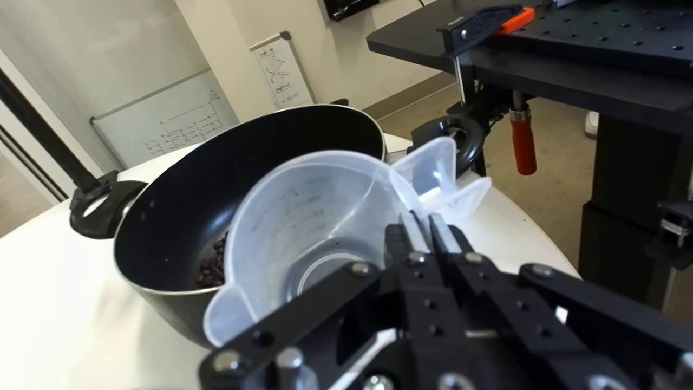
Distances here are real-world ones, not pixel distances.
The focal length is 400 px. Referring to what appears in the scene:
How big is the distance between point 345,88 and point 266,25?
0.474 m

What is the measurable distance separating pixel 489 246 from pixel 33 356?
18.36 inches

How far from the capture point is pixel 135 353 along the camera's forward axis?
0.369 m

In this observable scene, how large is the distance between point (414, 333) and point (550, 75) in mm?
301

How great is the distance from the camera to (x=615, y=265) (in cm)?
46.8

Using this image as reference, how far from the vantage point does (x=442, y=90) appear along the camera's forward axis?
2.173 m

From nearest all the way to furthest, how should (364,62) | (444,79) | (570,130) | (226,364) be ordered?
(226,364)
(570,130)
(364,62)
(444,79)

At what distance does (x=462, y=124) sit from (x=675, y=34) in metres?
0.160

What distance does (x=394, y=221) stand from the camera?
183mm

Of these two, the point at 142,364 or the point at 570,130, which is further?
the point at 570,130

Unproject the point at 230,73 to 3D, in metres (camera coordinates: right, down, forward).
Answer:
(-0.483, -0.513, 1.666)

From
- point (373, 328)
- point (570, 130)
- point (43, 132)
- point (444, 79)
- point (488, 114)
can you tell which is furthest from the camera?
point (444, 79)

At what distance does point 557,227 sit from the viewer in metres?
1.315

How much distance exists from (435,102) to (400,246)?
2051 mm

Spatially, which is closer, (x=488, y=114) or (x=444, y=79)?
(x=488, y=114)

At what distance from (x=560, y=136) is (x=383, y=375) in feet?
6.030

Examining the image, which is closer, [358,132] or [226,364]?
[226,364]

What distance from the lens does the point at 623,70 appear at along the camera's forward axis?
290 mm

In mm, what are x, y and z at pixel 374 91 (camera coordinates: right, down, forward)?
(149, -531, 2029)

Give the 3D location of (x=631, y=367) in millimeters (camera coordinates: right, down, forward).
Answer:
(72, 44, 101)

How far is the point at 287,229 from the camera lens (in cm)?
20.0

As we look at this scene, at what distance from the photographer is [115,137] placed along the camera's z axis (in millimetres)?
1690

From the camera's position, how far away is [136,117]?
168.6cm
